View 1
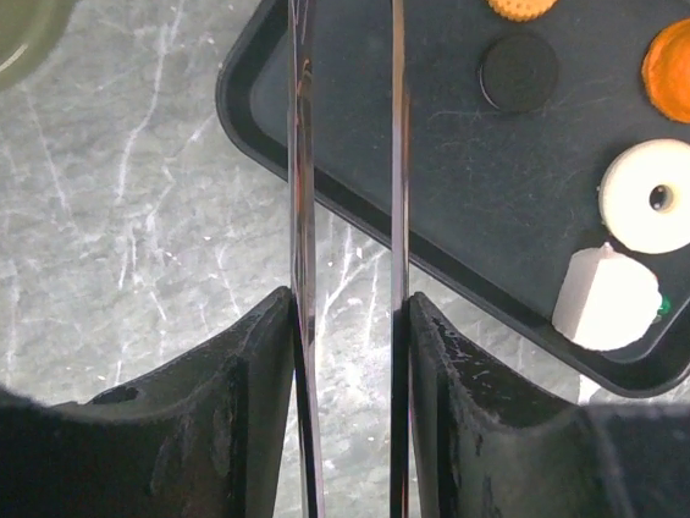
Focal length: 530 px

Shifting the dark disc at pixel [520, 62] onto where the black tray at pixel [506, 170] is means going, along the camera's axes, 0.3cm to the left, 6.0cm down and 2.4cm forward.
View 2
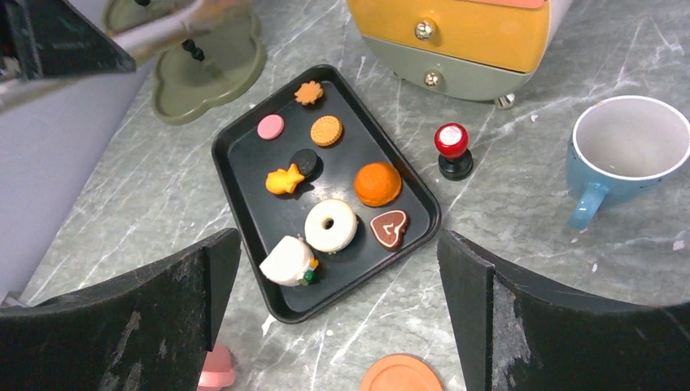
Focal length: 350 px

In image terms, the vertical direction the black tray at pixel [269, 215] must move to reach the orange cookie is up.
